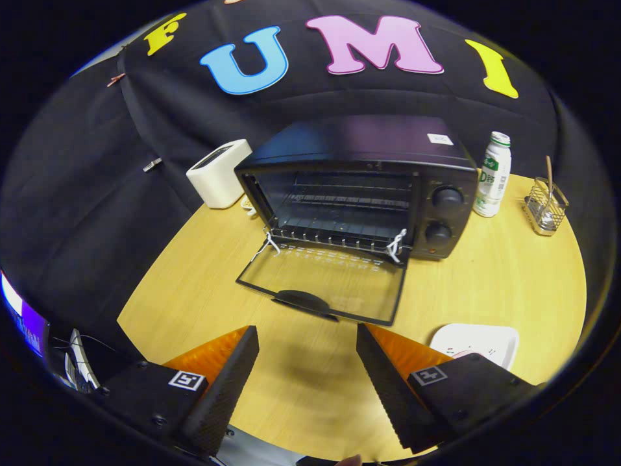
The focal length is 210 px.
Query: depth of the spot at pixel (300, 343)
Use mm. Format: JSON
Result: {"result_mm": 272}
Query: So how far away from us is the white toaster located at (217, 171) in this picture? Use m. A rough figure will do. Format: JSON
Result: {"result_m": 0.51}
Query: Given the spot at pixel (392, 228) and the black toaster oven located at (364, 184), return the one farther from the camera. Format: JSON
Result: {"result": "black toaster oven located at (364, 184)"}
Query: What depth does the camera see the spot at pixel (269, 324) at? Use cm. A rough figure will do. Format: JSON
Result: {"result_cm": 31}
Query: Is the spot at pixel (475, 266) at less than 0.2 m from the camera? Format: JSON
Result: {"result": false}
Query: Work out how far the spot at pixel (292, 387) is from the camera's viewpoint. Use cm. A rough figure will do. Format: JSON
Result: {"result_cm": 22}
